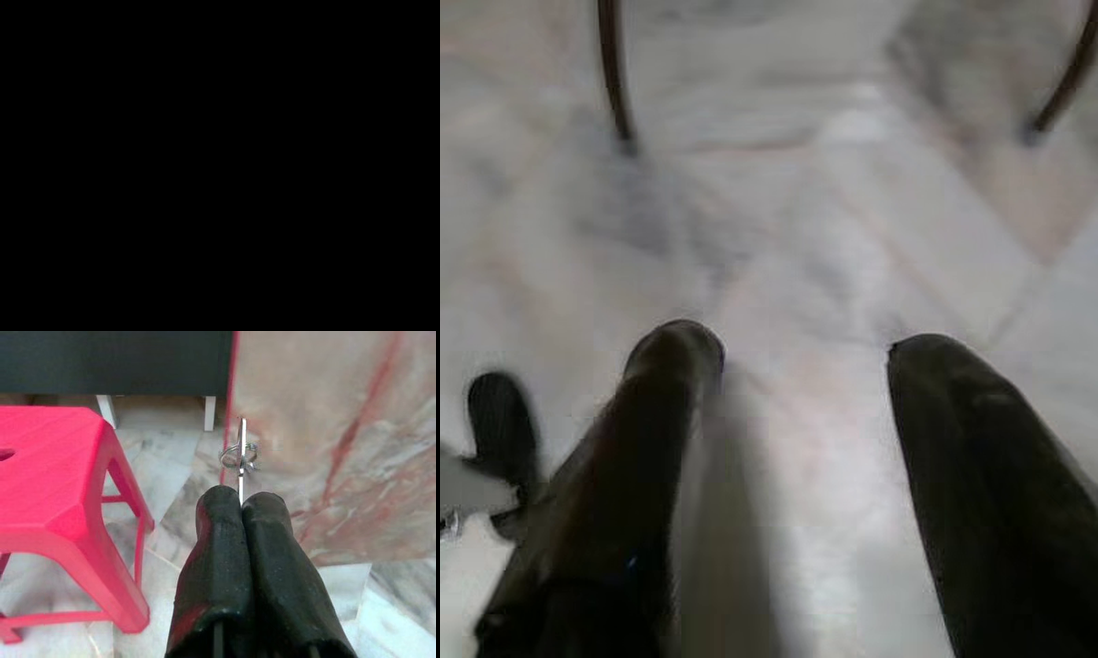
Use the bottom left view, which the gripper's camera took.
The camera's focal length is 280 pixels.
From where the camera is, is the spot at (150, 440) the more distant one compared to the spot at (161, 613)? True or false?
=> True.
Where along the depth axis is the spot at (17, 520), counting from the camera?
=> 33.5 centimeters.
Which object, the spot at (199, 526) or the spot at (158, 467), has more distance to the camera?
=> The spot at (158, 467).
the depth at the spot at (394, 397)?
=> 27.3 centimeters.
